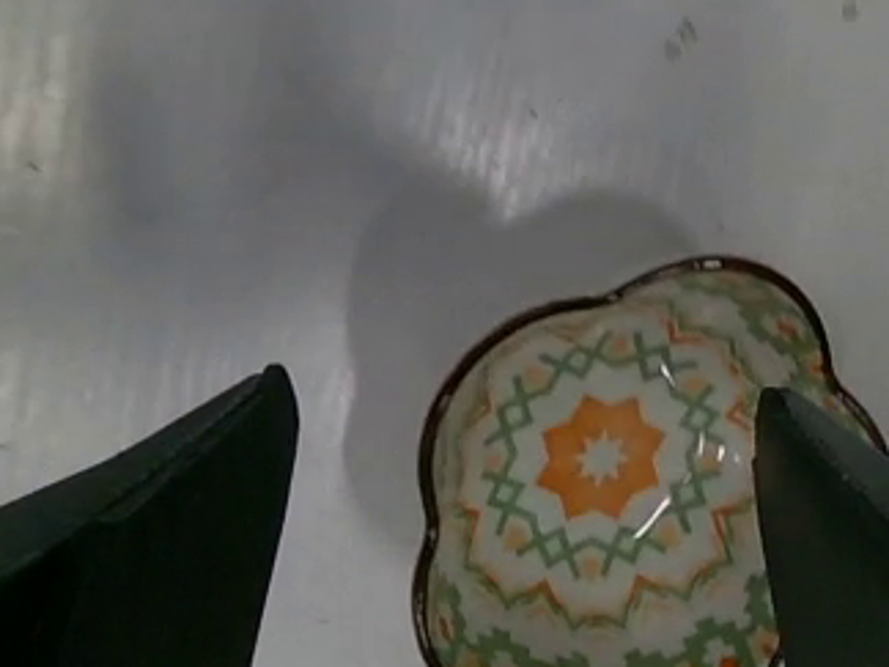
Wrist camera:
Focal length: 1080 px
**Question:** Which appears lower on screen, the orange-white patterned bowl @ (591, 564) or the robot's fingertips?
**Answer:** The orange-white patterned bowl @ (591, 564)

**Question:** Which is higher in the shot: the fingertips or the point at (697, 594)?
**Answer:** The fingertips

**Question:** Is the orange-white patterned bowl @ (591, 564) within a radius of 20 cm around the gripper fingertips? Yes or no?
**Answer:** Yes

